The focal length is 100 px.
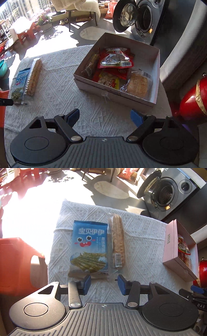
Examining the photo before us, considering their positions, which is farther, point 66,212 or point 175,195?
point 175,195

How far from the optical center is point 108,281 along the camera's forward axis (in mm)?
217

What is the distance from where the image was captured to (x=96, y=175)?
122.2 centimetres

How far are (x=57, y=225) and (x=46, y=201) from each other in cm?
97.9

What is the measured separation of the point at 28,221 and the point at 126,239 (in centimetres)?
99.9

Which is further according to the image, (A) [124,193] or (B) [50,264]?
(A) [124,193]

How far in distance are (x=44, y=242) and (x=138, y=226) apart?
754 millimetres

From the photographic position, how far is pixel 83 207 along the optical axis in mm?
267

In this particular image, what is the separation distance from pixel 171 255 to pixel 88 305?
0.962 ft

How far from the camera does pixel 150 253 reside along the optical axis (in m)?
0.279

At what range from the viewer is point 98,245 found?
22.1cm

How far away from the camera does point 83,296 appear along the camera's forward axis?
0.191 meters

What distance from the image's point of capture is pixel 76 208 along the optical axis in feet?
0.851

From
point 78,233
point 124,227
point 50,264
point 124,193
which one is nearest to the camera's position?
point 50,264

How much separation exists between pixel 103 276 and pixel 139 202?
1392mm

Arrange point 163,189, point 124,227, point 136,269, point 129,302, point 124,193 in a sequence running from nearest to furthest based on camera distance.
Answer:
point 129,302, point 136,269, point 124,227, point 163,189, point 124,193

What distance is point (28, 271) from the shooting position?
16.14 inches

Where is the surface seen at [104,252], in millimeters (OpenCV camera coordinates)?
(2, -2, 218)

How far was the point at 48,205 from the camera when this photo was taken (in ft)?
2.749

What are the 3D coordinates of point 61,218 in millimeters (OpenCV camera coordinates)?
(-117, -96, 237)

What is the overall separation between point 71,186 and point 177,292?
56.91 inches

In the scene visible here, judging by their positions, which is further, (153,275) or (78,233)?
(153,275)

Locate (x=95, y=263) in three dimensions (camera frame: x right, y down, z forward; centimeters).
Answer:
(-1.9, 2.3, 20.5)
